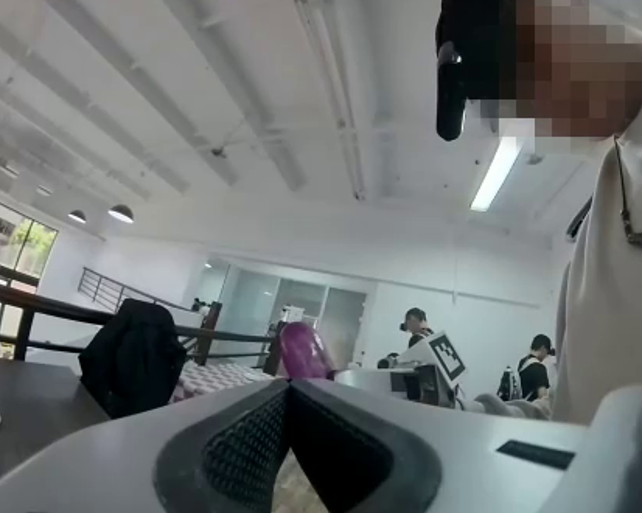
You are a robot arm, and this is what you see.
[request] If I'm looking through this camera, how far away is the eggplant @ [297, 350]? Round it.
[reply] 8 inches
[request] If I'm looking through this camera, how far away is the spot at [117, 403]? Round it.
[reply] 27 inches
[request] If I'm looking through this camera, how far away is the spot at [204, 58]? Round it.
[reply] 71 inches
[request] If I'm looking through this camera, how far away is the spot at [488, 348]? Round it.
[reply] 102 inches
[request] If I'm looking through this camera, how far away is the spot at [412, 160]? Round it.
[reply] 110 inches
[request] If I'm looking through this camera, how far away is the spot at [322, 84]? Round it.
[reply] 77 inches
